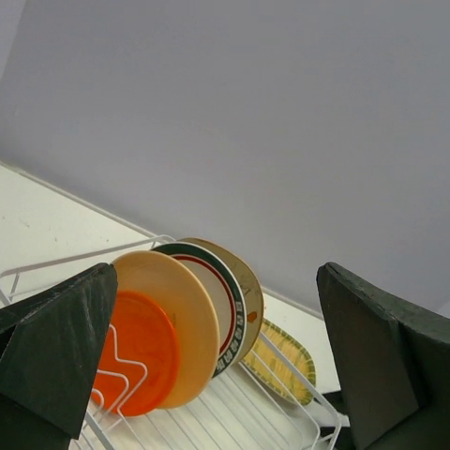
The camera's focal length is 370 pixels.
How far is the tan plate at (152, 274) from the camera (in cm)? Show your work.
True span ≈ 17.5 cm
Edges: (149, 251), (199, 393)
Apparent span = sqrt((199 - 149)^2 + (393 - 251)^2) = 151 px
Depth = focal length * true span / apparent span = 370 * 17.5 / 151 = 42.9 cm
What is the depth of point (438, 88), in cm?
69.7
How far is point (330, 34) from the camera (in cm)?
63.1
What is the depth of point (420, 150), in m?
0.771
